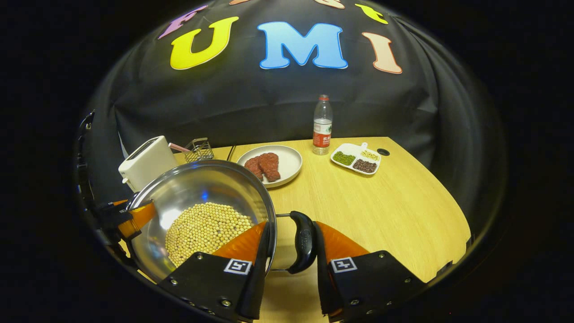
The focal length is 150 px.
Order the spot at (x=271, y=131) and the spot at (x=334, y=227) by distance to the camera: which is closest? That's the spot at (x=334, y=227).
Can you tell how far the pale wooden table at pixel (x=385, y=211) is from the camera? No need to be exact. Close to 266 millimetres.
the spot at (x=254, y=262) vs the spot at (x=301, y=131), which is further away the spot at (x=301, y=131)
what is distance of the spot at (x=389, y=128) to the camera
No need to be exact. 562 millimetres.
